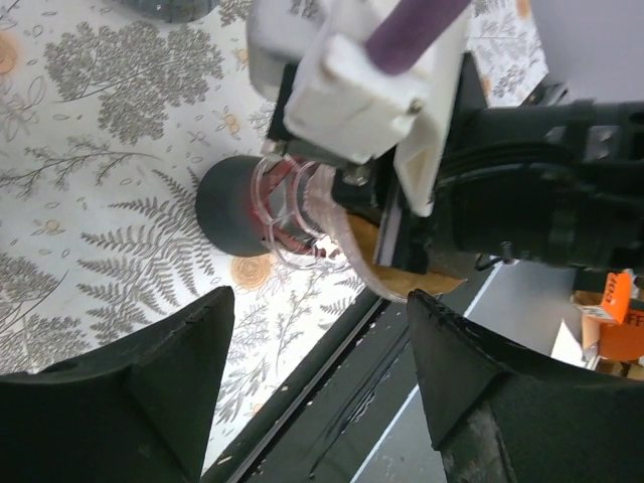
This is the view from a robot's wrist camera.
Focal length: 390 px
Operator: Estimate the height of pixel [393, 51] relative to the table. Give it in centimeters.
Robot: 29.6
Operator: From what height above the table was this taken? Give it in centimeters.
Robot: 33.6
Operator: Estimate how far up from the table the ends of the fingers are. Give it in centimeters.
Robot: 21.5
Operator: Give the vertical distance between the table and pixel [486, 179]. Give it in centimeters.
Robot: 26.3
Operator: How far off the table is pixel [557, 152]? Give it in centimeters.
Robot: 28.1
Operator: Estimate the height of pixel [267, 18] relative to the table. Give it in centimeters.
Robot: 26.8
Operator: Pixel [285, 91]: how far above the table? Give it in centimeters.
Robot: 26.6
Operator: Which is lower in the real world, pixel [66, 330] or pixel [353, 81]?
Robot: pixel [66, 330]
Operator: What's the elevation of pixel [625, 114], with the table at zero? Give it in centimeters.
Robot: 29.3
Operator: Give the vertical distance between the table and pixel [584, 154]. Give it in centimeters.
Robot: 28.7
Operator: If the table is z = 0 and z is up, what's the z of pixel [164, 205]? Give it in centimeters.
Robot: 0.0
